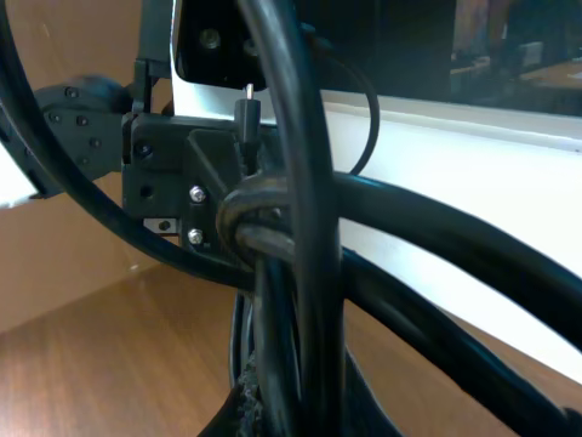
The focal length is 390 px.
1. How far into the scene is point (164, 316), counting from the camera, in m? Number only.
0.883
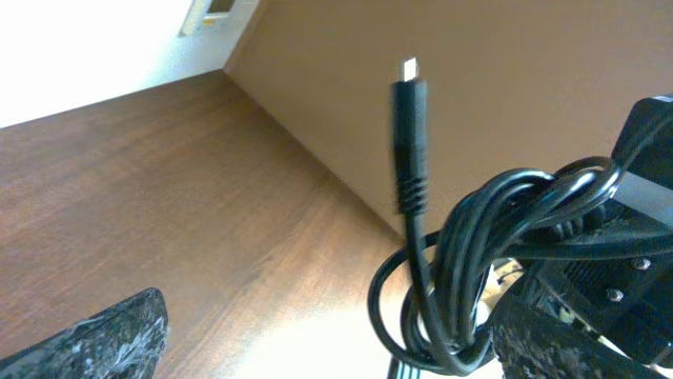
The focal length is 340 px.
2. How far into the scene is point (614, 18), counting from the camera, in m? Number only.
0.614
